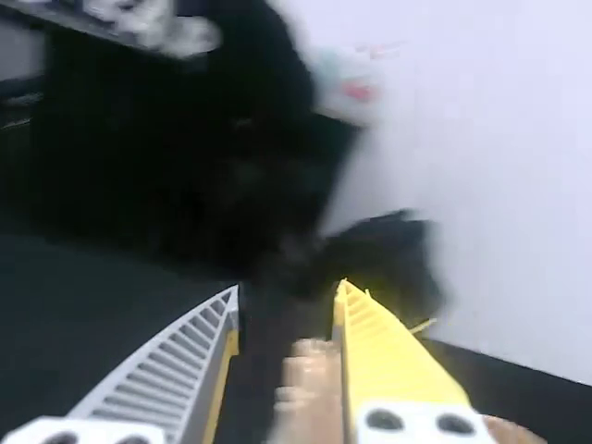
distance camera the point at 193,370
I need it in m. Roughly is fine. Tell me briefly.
The depth at the point at 193,370 is 0.09 m.

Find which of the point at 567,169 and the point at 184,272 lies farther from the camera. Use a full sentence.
Ranking the point at 567,169 and the point at 184,272 by depth, the farther comes out as the point at 567,169.

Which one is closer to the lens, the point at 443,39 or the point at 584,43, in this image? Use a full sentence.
Measured from the camera, the closer of the point at 443,39 and the point at 584,43 is the point at 584,43.

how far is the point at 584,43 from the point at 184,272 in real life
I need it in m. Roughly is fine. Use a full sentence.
The distance of the point at 184,272 from the point at 584,43 is about 0.69 m.

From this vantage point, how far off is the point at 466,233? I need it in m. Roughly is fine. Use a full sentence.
The point at 466,233 has a depth from the camera of 0.81 m.

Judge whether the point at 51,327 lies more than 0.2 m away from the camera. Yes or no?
yes

